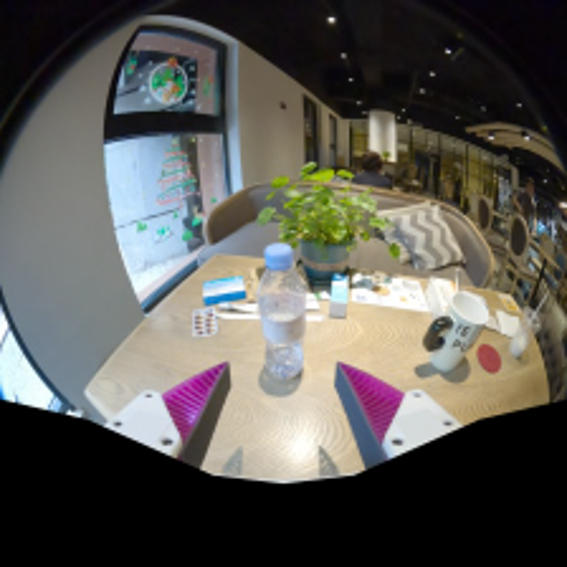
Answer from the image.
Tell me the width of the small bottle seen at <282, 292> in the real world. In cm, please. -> Roughly 5.7cm
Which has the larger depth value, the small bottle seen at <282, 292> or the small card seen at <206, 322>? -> The small card
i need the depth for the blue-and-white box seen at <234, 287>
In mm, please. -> Roughly 529mm
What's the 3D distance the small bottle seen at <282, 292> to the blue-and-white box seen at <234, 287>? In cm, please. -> Roughly 29.8cm
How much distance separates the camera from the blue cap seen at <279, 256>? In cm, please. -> Roughly 24.4cm
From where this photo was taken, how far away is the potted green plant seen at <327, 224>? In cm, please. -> Roughly 47.8cm
